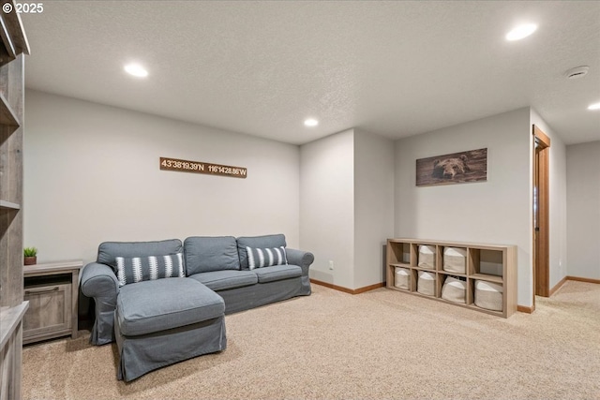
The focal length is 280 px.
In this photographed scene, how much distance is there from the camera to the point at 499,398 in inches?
69.2

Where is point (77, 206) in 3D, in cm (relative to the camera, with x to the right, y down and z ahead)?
(-245, 7, 309)

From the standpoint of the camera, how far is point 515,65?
2410 millimetres

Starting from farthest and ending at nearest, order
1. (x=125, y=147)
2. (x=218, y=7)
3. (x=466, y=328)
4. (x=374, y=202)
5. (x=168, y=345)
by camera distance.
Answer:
(x=374, y=202)
(x=125, y=147)
(x=466, y=328)
(x=168, y=345)
(x=218, y=7)

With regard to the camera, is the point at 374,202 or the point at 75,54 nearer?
the point at 75,54

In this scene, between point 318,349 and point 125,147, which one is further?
point 125,147

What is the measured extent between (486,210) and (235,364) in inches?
137

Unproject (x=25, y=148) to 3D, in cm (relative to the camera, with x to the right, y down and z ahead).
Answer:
(-280, -53, 287)

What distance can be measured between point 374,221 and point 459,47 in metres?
2.73

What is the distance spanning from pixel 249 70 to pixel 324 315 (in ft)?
8.84

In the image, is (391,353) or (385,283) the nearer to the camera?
(391,353)

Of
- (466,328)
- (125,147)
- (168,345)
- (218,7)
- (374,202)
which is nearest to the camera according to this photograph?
(218,7)

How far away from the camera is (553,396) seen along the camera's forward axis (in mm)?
1786

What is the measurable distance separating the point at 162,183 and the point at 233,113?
1.30 m

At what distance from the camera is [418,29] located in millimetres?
1959

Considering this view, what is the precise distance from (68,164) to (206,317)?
92.7 inches

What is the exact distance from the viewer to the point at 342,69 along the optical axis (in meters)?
2.53

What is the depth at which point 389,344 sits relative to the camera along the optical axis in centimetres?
249

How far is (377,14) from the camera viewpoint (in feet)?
5.96

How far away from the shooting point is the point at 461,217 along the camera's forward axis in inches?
154

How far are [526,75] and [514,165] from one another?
4.03 ft

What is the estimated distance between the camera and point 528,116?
10.9 ft

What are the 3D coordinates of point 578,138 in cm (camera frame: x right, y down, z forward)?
(468, -104, 471)
